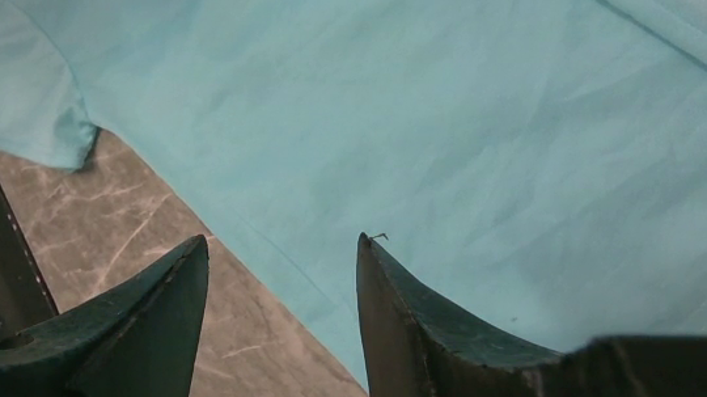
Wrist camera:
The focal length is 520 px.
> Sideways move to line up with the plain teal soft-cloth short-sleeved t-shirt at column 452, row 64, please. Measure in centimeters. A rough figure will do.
9 to the right
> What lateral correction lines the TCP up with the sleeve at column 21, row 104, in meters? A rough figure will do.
0.22 to the left
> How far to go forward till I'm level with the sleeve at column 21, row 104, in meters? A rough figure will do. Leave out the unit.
0.24
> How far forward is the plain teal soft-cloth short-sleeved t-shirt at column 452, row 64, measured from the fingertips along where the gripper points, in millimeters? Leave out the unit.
143
